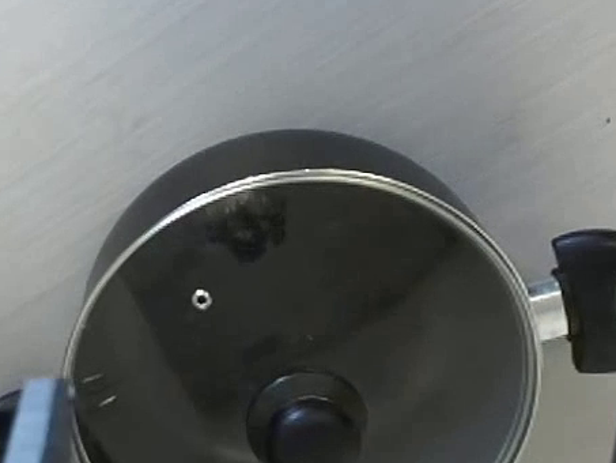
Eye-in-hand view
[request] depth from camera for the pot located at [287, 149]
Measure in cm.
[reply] 51.3 centimetres
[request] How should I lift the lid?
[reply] Grip the black knob in the middle and lift it straight up gently, since the lid looks like glass.
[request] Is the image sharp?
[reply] No, it looks a little soft and grainy.
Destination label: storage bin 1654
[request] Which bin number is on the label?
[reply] The label says bin 1654.
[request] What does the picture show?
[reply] A dark pot with a glass lid and black handles sits on a pale grey surface, seen from above.
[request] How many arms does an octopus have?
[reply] An octopus has eight arms.
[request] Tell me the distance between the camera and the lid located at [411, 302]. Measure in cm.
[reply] 54.1 centimetres
